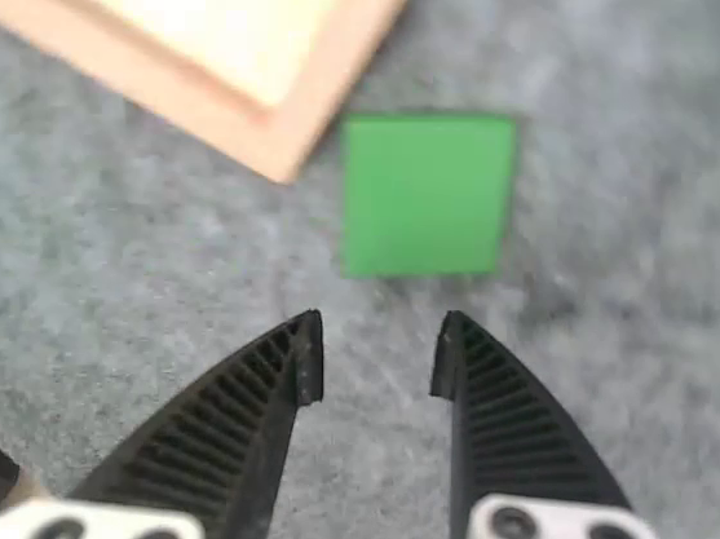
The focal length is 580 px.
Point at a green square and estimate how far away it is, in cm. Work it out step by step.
Pixel: (428, 191)
Edges: (344, 195), (511, 195)
Span in pixels = 511 − 344 = 167 px
Actual span ≈ 3.7 cm
Distance from the camera = focal length × actual span ÷ span in pixels = 580 × 3.7 ÷ 167 = 12.9 cm
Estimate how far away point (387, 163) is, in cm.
12.2
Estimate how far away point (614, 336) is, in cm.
15.2
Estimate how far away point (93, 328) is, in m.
0.152
